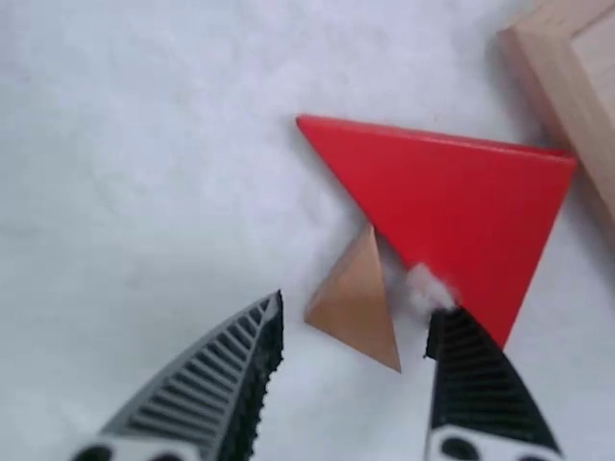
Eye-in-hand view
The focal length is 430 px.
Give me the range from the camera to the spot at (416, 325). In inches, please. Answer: Roughly 5 inches
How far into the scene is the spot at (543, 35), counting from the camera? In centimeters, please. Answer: Roughly 10 centimeters
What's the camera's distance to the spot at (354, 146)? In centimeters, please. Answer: Roughly 10 centimeters
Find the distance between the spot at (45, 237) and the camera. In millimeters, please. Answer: Roughly 123 millimeters
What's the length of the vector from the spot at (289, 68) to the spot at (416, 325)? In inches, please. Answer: Roughly 3 inches
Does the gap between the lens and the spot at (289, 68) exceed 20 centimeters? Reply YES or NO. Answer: NO
